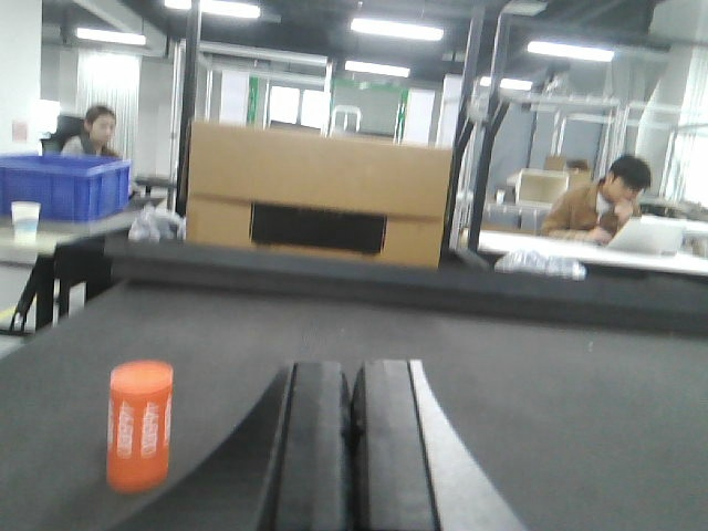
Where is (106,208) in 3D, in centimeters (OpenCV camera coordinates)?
(-67.8, -9.1, 159.8)

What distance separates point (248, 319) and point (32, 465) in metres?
0.41

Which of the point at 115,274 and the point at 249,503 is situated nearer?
the point at 249,503

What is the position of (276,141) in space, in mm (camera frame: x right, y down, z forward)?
(-108, -167, 922)

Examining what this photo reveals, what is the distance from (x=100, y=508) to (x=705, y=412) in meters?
0.63

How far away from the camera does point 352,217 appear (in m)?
0.94

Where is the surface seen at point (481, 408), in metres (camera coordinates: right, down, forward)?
(0.151, 0.180, 0.585)

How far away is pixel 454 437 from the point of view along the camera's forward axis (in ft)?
0.29

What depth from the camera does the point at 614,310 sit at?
0.94m

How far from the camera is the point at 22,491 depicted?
1.259 feet

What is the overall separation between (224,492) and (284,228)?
0.88 meters

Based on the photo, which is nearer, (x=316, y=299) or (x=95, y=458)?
(x=95, y=458)

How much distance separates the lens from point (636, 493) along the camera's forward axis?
45.5 centimetres

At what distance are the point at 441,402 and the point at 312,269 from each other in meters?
0.39

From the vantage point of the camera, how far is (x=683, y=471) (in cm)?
49.5

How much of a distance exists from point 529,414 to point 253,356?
1.053 feet

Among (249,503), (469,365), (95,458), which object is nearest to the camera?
(249,503)

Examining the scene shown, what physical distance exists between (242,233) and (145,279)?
180mm

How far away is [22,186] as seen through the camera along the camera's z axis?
1.44 meters

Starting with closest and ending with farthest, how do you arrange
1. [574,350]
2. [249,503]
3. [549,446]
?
[249,503]
[549,446]
[574,350]

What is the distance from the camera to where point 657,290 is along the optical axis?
940 mm

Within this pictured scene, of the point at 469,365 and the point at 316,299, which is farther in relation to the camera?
the point at 316,299

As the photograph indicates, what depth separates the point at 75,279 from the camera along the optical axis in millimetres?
1263
